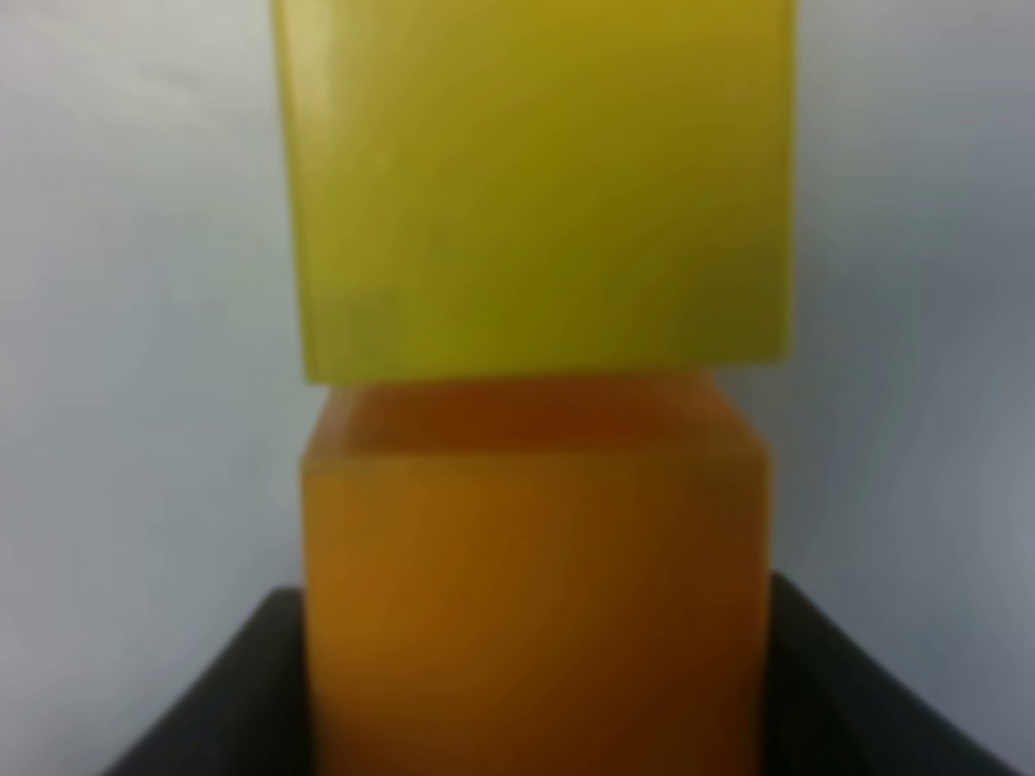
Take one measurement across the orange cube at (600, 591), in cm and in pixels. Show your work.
Actual size ≈ 4.0 cm
Edge pixels: (307, 591), (769, 591)
Apparent size = 769 − 307 = 462 px
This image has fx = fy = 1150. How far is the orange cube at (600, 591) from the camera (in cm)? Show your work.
Distance = focal length × actual size ÷ apparent size = 1150 × 4.0 ÷ 462 = 10.0 cm
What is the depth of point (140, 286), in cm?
12.9
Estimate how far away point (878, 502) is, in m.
0.13
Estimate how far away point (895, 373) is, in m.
0.13
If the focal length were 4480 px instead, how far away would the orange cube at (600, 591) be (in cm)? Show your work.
Distance = focal length × actual size ÷ apparent size = 4480 × 4.0 ÷ 462 = 38.8 cm
